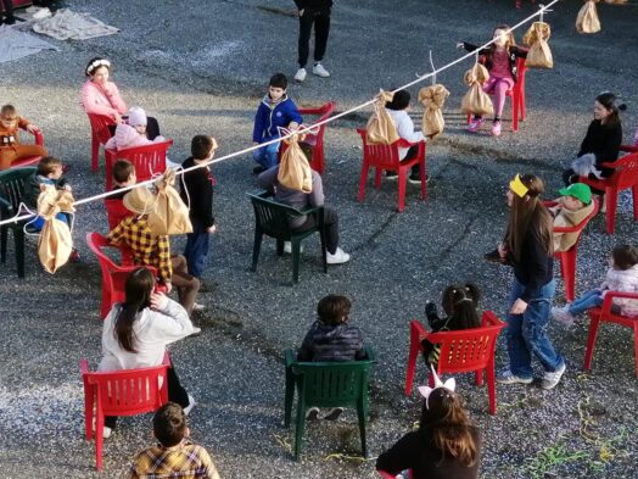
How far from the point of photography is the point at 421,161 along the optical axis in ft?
35.2

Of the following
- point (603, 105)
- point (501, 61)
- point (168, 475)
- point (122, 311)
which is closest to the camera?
point (168, 475)

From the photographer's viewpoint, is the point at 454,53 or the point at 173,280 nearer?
the point at 173,280

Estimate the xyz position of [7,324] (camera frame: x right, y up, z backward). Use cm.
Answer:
(-251, -69, -871)

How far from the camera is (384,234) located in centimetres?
1024

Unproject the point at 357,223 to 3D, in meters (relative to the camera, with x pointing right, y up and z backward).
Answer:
(0.36, 0.15, -10.43)

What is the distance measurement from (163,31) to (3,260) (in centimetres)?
643

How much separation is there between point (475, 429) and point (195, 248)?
12.1 feet

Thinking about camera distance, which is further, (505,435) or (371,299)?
(371,299)

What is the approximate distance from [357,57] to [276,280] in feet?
18.7

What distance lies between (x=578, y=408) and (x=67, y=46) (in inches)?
362

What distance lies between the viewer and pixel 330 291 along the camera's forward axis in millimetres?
9302

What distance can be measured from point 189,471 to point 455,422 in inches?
58.5

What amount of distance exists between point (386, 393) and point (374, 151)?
307 cm

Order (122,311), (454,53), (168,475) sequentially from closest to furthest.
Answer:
(168,475) < (122,311) < (454,53)

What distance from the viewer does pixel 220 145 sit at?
39.2 feet

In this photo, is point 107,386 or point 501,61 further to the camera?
point 501,61

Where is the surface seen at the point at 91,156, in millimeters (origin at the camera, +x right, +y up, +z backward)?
(-2397, 875, -11458)

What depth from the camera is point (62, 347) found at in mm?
8454

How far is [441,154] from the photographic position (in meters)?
11.9

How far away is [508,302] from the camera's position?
891cm

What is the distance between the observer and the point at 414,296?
928 cm

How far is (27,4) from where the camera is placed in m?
15.7
